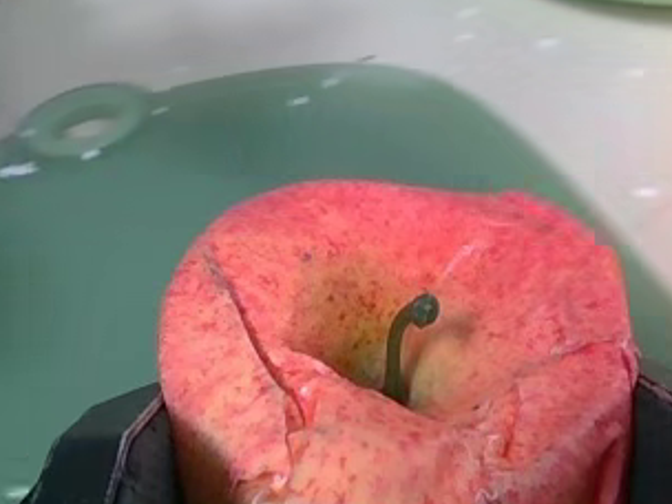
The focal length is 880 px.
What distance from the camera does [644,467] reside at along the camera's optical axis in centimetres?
8.3

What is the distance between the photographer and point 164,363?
90mm

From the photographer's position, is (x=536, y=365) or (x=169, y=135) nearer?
(x=536, y=365)

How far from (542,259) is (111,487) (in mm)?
54

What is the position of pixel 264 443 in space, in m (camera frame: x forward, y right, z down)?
(0.079, -0.007, 0.018)

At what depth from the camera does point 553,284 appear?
9.6 cm

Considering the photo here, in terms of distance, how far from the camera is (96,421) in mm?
81

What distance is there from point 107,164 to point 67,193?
0.014 metres

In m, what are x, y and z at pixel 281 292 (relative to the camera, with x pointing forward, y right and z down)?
(0.095, -0.006, 0.005)

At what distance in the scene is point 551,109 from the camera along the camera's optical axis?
0.776 feet

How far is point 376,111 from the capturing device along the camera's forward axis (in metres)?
0.240

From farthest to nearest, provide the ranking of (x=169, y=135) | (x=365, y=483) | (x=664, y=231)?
(x=169, y=135), (x=664, y=231), (x=365, y=483)

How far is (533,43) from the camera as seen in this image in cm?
26.1

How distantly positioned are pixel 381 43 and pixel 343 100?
3.3cm

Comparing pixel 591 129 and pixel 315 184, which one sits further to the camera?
pixel 591 129

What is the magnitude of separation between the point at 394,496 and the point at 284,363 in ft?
0.061

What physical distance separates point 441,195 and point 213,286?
1.25 inches

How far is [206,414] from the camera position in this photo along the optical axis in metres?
0.083

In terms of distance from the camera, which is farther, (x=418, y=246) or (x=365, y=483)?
(x=418, y=246)

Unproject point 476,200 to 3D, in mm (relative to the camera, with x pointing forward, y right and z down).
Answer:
(109, 17, -6)

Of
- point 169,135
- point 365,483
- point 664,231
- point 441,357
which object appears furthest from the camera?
point 169,135

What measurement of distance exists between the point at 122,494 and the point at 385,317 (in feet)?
0.138

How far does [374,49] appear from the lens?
0.266 meters
